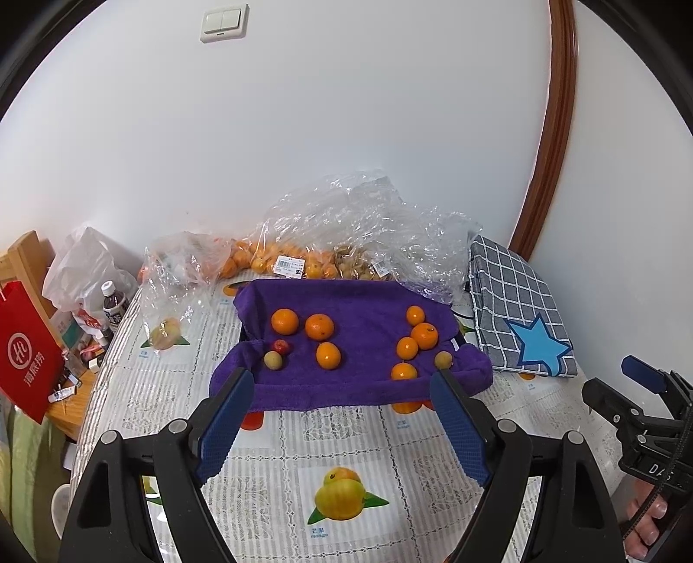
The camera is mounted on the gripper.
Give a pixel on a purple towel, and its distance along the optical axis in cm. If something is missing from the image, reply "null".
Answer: <364, 386>, 30.3 cm
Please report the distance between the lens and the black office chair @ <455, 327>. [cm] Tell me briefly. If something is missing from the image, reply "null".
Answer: null
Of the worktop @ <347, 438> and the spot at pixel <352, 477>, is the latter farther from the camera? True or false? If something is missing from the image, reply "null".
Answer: false
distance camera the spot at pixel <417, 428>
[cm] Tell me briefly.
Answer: Relative to the camera, the spot at pixel <417, 428> sits at a depth of 30.1 cm.
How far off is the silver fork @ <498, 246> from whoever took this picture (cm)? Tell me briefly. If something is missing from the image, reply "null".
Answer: null
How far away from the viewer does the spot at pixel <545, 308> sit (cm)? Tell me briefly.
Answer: The depth of the spot at pixel <545, 308> is 46.4 cm.
